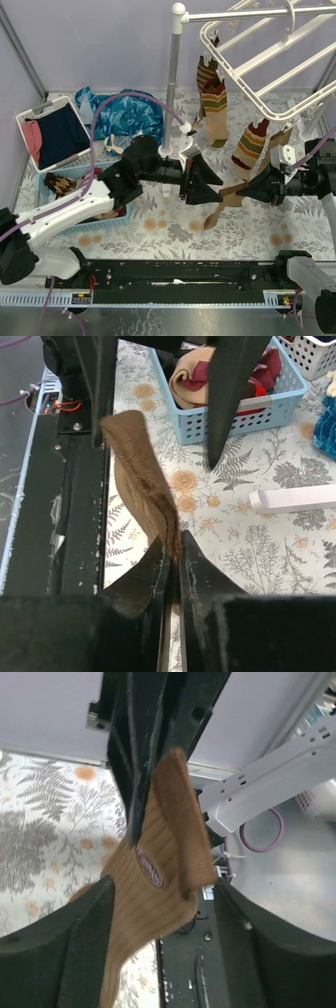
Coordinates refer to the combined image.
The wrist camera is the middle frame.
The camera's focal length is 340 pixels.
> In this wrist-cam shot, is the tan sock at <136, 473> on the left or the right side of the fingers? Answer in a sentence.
Relative to the end effector, the tan sock at <136, 473> falls on the left.
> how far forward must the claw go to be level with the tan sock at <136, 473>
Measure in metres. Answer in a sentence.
In the pointing direction, the distance still to close between the jaws and the tan sock at <136, 473> is 0.007 metres.
